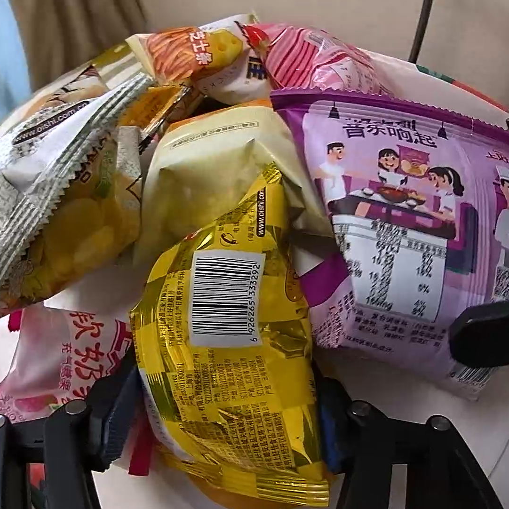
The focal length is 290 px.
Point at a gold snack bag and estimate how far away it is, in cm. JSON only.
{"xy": [229, 348], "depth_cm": 8.2}
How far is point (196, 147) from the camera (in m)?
0.12
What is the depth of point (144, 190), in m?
0.13
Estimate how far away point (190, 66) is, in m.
0.17
